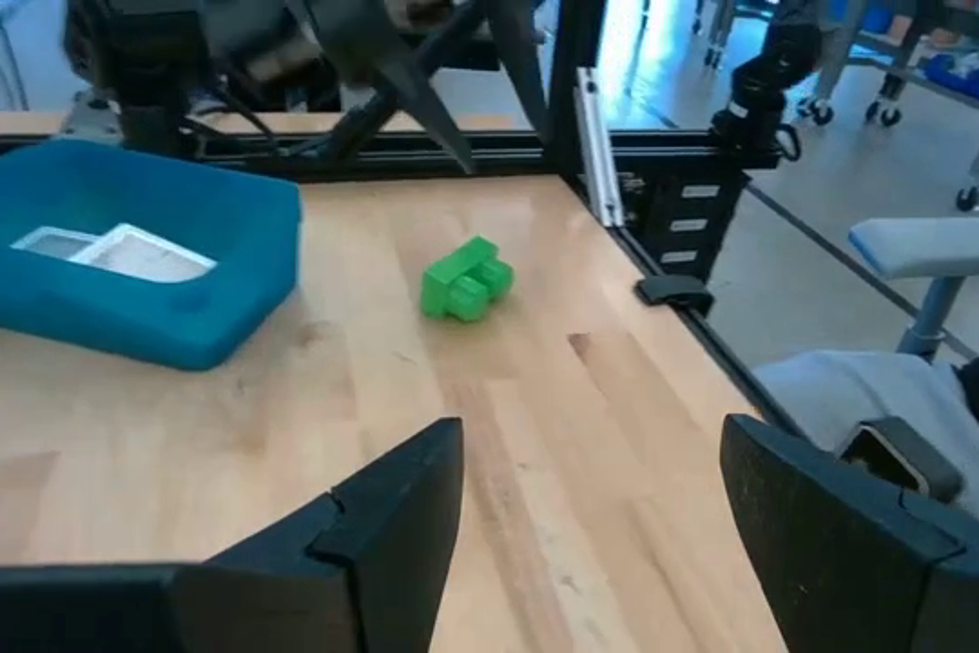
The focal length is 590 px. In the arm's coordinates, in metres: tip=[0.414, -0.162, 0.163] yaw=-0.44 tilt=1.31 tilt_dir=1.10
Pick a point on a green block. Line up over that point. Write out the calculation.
Green block: at (466, 282)
Where the gripper would land: below the image
Offset right in the image: about -0.040 m
Offset up in the image: about 0.255 m
Image right, in the arm's axes = (cos(yaw), sin(yaw)) = (cos(-0.44), sin(-0.44)) = (0.905, -0.426)
Image up, in the arm's axes = (-sin(yaw), cos(yaw)) = (0.426, 0.905)
Move = offset right * image right + offset up * image up = -0.040 * (0.905, -0.426) + 0.255 * (0.426, 0.905) = (0.072, 0.248) m
Goal = tip + move = (0.414, -0.162) + (0.072, 0.248) = (0.486, 0.086) m
Distance to move = sqrt(0.072^2 + 0.248^2) = 0.258 m
Lined up to begin with (within 0.02 m)? 0.258 >= 0.02, so no
